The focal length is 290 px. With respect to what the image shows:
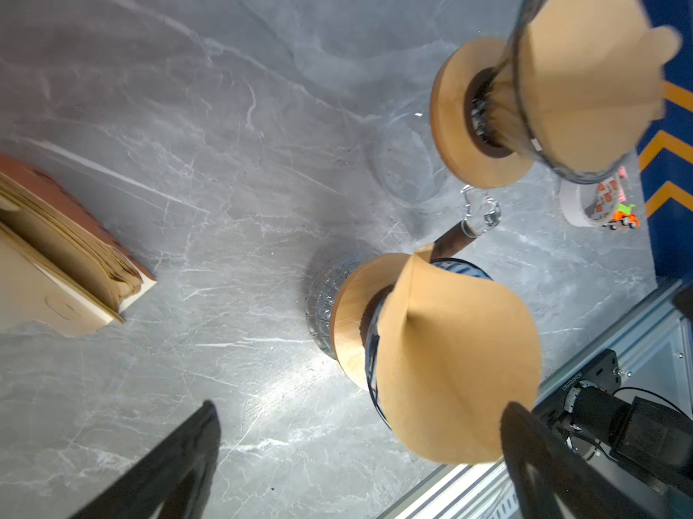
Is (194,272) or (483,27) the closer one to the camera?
(194,272)

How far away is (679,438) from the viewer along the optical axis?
0.31 meters

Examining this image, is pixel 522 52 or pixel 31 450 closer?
pixel 522 52

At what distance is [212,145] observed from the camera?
266mm

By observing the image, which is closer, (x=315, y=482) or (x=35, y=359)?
(x=35, y=359)

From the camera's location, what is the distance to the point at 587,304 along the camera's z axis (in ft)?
1.43

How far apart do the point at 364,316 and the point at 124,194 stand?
0.22 metres

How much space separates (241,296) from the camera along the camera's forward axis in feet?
0.94

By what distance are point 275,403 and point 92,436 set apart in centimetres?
14.9

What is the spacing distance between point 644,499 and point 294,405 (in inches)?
28.29

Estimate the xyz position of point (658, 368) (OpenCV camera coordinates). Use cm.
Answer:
(57.6, 18.7, 50.8)

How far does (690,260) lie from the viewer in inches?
19.07

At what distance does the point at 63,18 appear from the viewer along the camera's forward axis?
0.753 feet

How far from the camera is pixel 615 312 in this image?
1.503 feet

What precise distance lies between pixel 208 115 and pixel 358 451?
363 millimetres

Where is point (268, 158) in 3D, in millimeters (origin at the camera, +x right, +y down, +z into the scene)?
(-73, -90, 281)

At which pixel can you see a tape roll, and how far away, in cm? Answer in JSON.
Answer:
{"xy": [596, 202], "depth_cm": 42.0}

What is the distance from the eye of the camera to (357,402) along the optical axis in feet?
1.09
